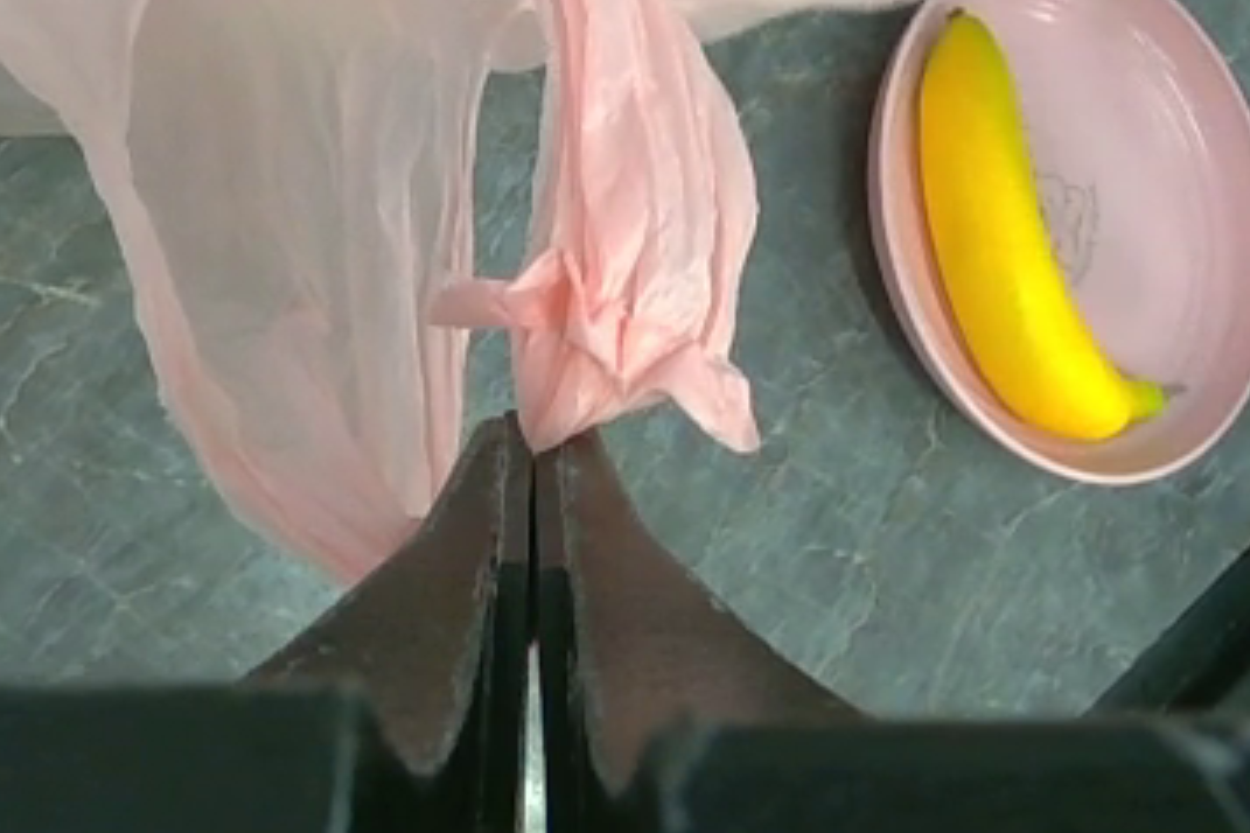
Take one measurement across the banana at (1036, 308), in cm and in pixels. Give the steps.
True size ≈ 14.2 cm
Edges: (925, 73), (1099, 440)
Apparent size = √((1099 - 925)² + (440 - 73)²) = 406 px
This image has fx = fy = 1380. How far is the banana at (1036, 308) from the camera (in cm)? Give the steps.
Distance from the camera = focal length · true size / apparent size = 1380 · 14.2 / 406 = 48.3 cm
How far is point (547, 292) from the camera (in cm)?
13.1
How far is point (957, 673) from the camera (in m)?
0.47
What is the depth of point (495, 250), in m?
0.41
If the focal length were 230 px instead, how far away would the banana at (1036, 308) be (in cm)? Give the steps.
Distance from the camera = focal length · true size / apparent size = 230 · 14.2 / 406 = 8.0 cm
